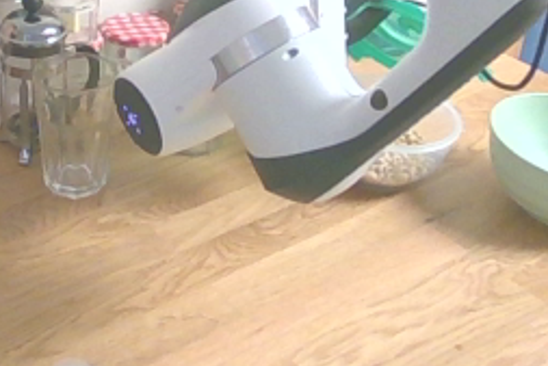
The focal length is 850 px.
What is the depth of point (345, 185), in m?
0.620
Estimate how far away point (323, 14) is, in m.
0.797
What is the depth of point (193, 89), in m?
0.641
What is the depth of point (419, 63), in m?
0.537
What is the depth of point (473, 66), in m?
0.514
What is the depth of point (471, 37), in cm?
50.6
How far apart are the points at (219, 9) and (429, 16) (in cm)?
16.0
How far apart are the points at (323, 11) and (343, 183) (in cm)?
22.6
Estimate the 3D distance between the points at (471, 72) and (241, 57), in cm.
16.4
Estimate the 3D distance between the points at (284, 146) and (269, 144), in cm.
1.3
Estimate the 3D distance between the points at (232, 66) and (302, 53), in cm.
5.1
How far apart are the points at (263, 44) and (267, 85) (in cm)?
3.0
